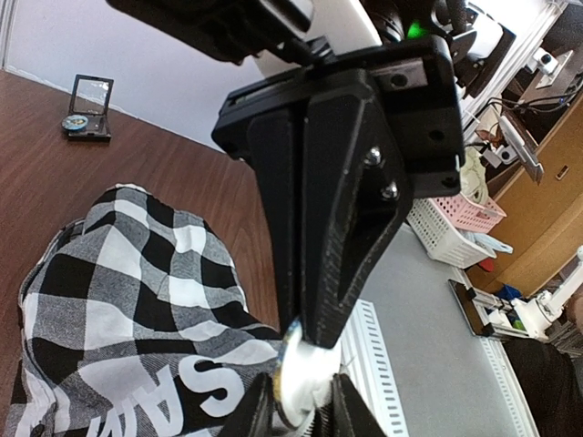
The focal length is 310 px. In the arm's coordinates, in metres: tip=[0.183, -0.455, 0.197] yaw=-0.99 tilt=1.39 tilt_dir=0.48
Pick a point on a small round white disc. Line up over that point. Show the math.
Small round white disc: at (305, 378)
Going straight down, the gripper lands at: (302, 387)
Gap right in the image ≈ -0.004 m
Gap up in the image ≈ -0.001 m
Image right, in the arm's axes = (cos(yaw), sin(yaw)) = (cos(-0.99), sin(-0.99)) = (0.549, -0.836)
Image up, in the arm's axes = (-sin(yaw), cos(yaw)) = (0.836, 0.549)
Move = gap right × image right + gap up × image up = -0.004 × (0.549, -0.836) + (-0.001) × (0.836, 0.549) = (-0.003, 0.003) m
Goal = tip + move = (0.183, -0.455) + (-0.003, 0.003) = (0.180, -0.452) m
Length of the move = √((-0.003)² + 0.003²) = 0.004 m
Already lined up (within 0.02 m)? 0.004 < 0.02, so yes
